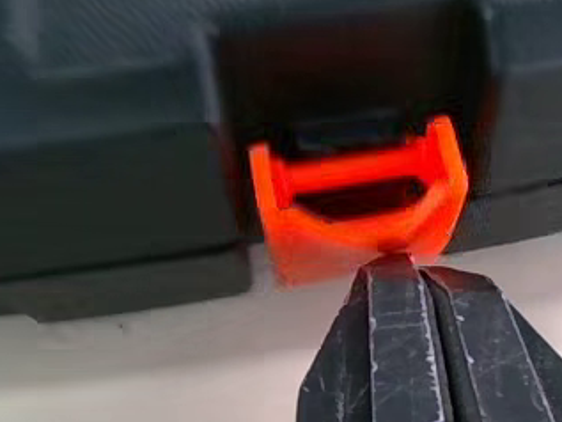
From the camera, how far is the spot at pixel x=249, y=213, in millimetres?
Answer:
Its depth is about 105 mm.
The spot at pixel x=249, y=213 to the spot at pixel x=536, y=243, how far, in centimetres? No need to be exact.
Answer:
Looks like 6 cm.
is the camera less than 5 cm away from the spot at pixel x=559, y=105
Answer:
Nope
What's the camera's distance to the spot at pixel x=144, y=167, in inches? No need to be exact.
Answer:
Estimated at 3 in.
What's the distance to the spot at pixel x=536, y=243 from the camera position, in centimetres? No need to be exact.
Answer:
Close to 13 cm.
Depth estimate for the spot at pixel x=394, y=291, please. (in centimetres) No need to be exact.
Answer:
It's 8 cm away.
